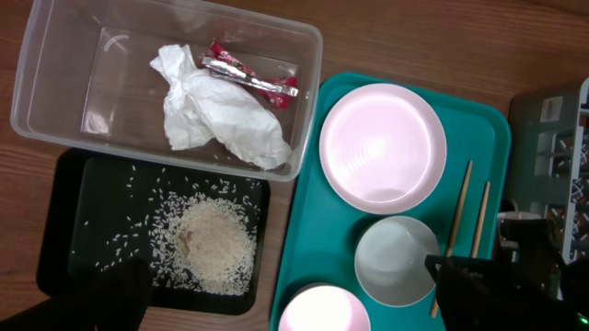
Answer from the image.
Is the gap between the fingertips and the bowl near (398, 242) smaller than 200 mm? no
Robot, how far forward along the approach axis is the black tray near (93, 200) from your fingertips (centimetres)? 27.2
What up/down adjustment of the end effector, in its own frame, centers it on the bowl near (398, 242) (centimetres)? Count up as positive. -21.8
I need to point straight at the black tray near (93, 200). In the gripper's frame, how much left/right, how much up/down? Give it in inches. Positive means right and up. (-11.0, -5.9)
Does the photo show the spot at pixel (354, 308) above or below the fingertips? below
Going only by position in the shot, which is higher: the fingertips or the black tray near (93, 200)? the black tray near (93, 200)
